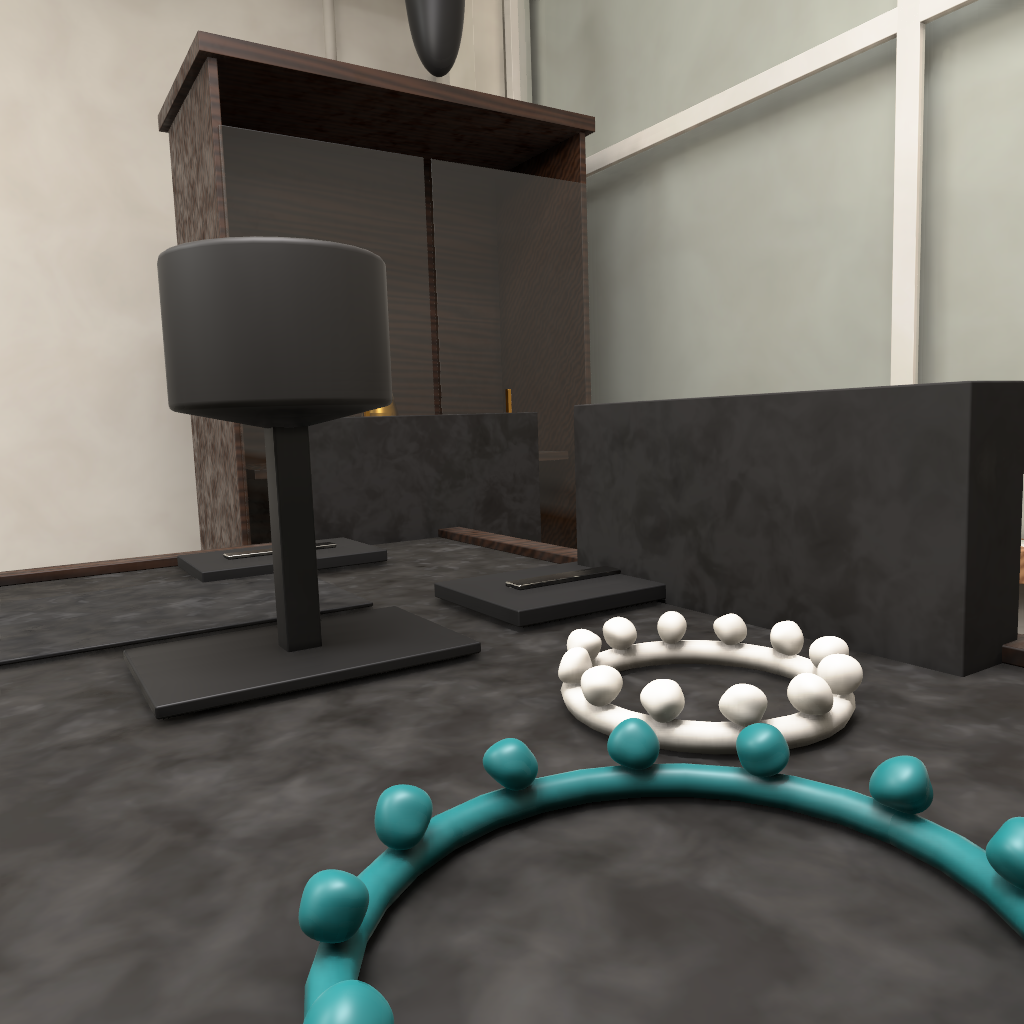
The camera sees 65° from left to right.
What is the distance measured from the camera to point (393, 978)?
29.4 centimetres

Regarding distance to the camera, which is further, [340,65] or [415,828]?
[340,65]

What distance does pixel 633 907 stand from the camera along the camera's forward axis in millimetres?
331

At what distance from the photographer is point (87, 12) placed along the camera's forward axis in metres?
2.71

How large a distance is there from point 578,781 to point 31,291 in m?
2.94

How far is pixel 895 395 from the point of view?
2.052 feet

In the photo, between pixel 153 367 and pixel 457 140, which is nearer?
pixel 457 140

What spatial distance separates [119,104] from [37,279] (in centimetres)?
68.1

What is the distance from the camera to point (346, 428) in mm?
1338

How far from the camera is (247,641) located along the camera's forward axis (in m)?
0.71

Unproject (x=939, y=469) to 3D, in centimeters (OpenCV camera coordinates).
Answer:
(32.1, -3.2, 60.1)

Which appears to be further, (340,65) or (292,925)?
(340,65)

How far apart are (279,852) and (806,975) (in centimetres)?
23.8

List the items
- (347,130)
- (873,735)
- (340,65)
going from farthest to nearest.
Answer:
(347,130) → (340,65) → (873,735)

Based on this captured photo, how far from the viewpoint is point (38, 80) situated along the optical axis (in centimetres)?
264.9

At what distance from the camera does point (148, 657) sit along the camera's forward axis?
2.213 ft

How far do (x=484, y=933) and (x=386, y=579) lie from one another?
765mm

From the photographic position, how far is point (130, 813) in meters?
0.43

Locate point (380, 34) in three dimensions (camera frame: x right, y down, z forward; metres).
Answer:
(-0.535, -1.943, 3.256)

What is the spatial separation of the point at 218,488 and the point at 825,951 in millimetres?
1871

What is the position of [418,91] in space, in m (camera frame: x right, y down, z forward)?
(-0.225, -1.010, 1.922)

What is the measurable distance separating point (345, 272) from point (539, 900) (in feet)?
1.50

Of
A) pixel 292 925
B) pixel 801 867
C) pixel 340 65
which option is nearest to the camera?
pixel 292 925
